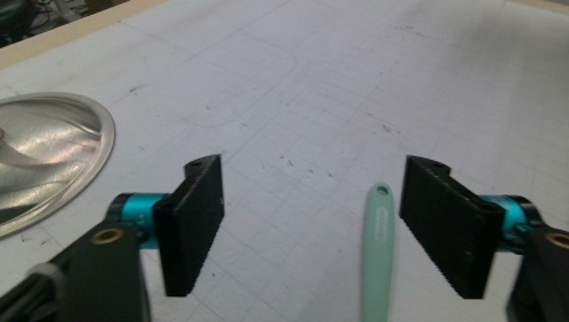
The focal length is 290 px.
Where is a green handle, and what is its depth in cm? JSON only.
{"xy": [377, 222], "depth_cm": 18.5}
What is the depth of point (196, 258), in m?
0.078
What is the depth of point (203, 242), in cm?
8.3
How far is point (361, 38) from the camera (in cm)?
35.6
